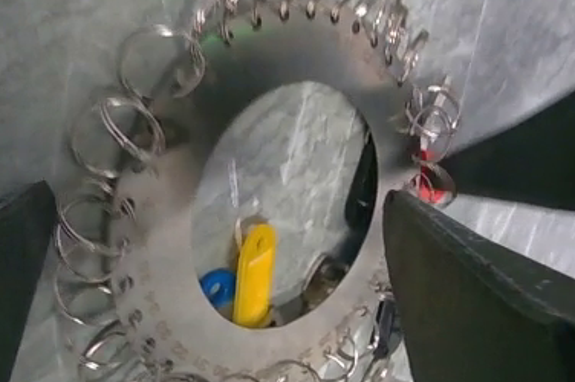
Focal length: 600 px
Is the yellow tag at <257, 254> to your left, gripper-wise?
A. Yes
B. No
B.
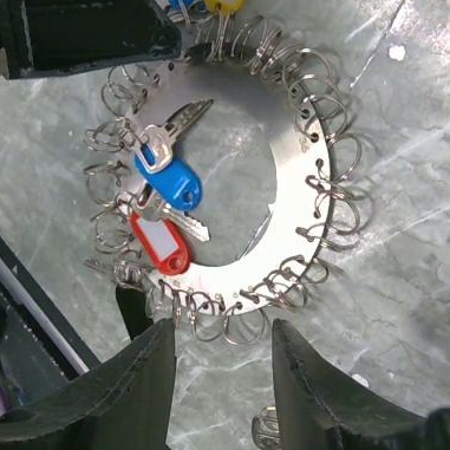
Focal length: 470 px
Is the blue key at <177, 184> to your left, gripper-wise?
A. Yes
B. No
A.
